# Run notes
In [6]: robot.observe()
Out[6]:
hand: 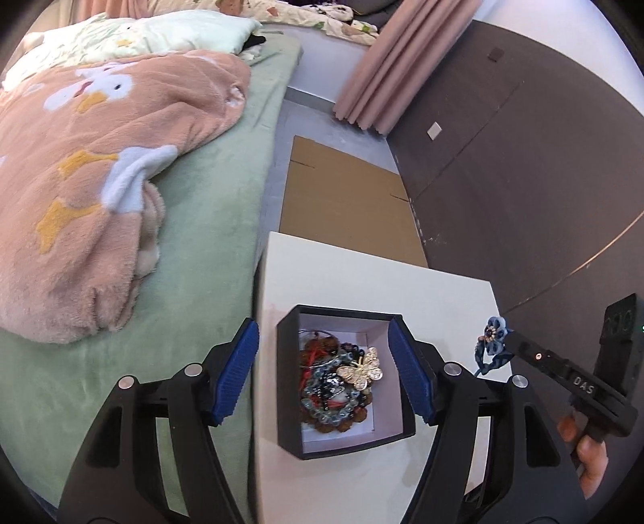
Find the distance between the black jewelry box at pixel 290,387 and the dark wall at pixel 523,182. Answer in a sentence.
The distance separating the black jewelry box at pixel 290,387 and the dark wall at pixel 523,182 is roughly 987 mm.

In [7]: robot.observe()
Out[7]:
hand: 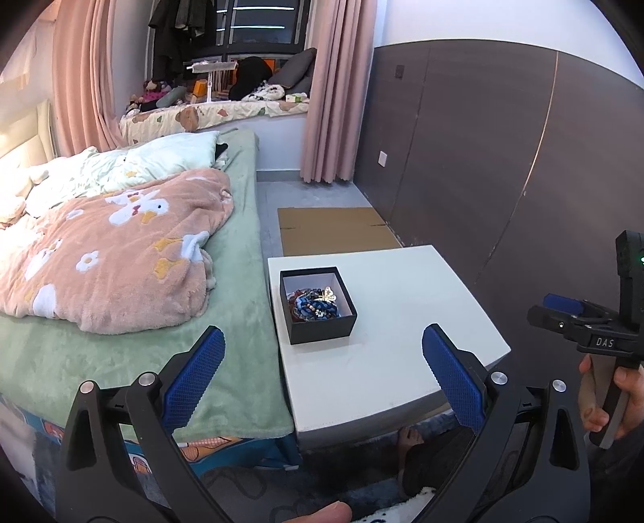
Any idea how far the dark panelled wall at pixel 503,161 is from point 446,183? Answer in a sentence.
The distance separating the dark panelled wall at pixel 503,161 and point 446,183 is roughly 346 mm.

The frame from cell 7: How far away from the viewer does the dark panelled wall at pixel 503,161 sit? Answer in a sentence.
The range from the camera to the dark panelled wall at pixel 503,161 is 680 mm.

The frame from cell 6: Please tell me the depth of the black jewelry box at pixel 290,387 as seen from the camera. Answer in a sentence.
Along the camera's viewing axis, the black jewelry box at pixel 290,387 is 166 mm out.

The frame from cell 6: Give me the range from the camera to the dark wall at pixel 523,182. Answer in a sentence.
The range from the camera to the dark wall at pixel 523,182 is 656 mm.

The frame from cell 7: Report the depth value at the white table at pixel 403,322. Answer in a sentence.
The white table at pixel 403,322 lies at roughly 451 mm from the camera.

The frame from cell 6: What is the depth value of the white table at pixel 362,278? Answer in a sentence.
In camera coordinates, the white table at pixel 362,278 has a depth of 304 mm.

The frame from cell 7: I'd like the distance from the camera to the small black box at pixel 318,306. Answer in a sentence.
The z-distance from the camera to the small black box at pixel 318,306 is 415 mm.

